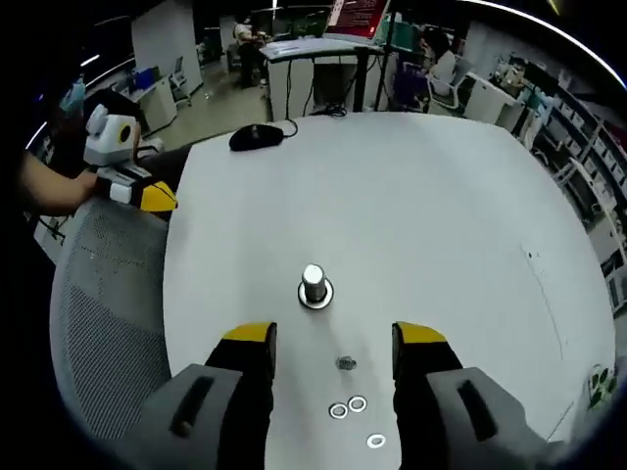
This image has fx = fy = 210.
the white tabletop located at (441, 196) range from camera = 304 millimeters.
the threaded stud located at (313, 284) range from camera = 158 millimeters.
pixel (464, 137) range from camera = 443 millimeters.
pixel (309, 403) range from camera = 152 millimeters.
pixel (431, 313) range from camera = 203 millimeters.
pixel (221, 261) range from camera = 236 millimeters.
